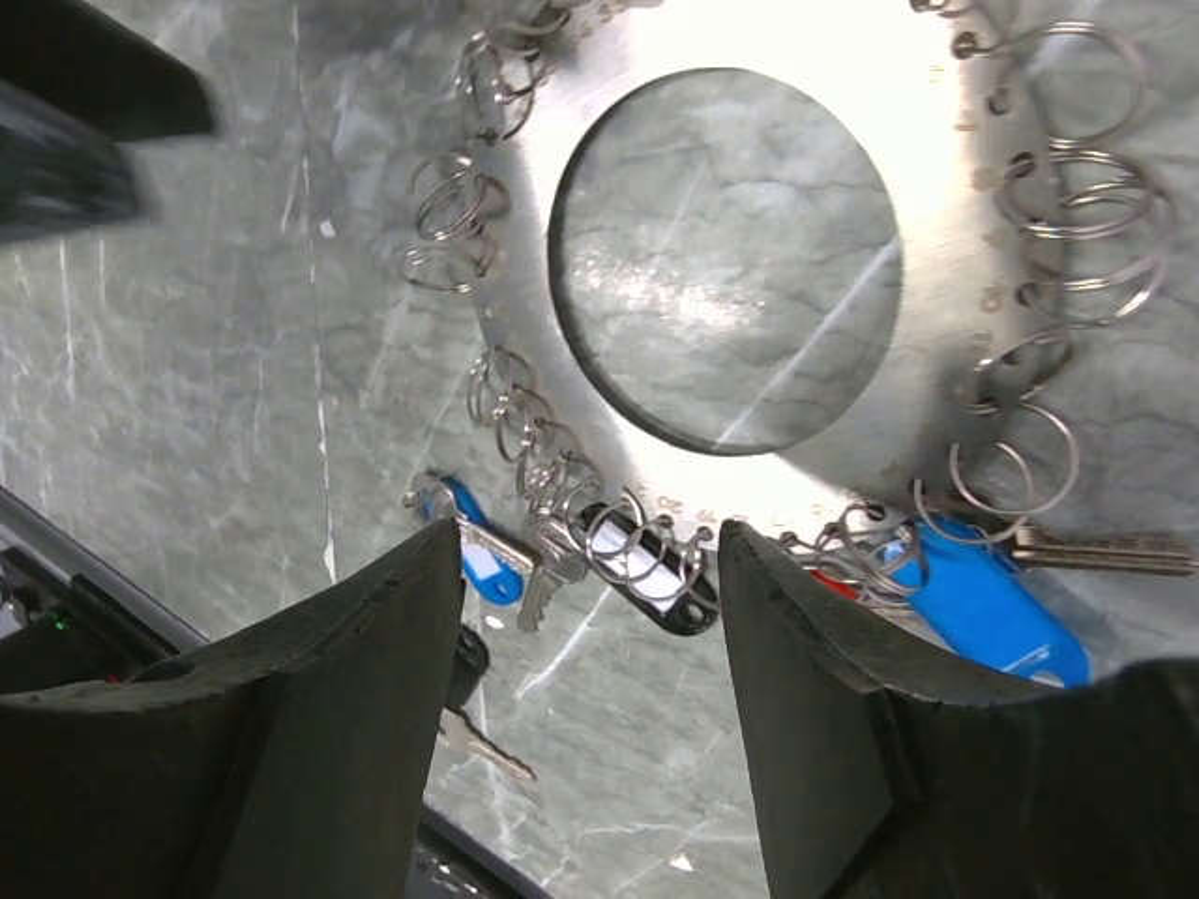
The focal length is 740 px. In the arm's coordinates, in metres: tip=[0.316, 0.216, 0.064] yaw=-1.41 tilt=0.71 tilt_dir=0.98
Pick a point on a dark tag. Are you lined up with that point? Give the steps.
Dark tag: at (647, 562)
Going straight down, the gripper lands at: (700, 450)
Gap right in the picture ~ -0.015 m
Gap up in the picture ~ -0.038 m
Picture right, in the arm's axes = (cos(yaw), sin(yaw)) = (cos(-1.41), sin(-1.41)) = (0.160, -0.987)
Picture up, in the arm's axes = (-sin(yaw), cos(yaw)) = (0.987, 0.160)
Move = gap right * picture right + gap up * picture up = -0.015 * (0.160, -0.987) + (-0.038) * (0.987, 0.160) = (-0.040, 0.009) m
Goal = tip + move = (0.316, 0.216) + (-0.040, 0.009) = (0.276, 0.225) m
Distance to move = sqrt((-0.040)**2 + 0.009**2) = 0.041 m
Lined up (within 0.02 m)? 0.041 >= 0.02, so no
